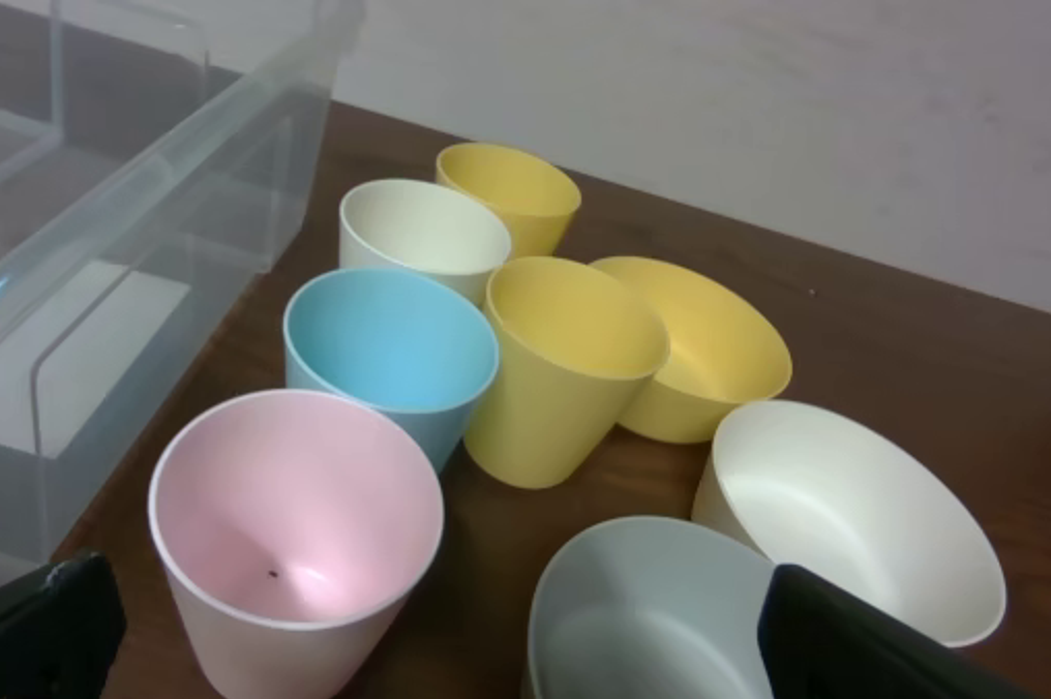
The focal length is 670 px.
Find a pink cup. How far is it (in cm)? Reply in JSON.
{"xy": [296, 515], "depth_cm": 23.4}
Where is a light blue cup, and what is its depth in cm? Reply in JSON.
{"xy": [387, 340], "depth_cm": 27.4}
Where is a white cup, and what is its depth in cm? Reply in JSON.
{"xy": [421, 228], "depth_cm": 32.7}
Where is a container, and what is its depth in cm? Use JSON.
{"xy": [48, 154], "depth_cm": 41.2}
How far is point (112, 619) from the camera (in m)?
0.10
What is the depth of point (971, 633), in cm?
24.8
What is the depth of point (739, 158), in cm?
55.6
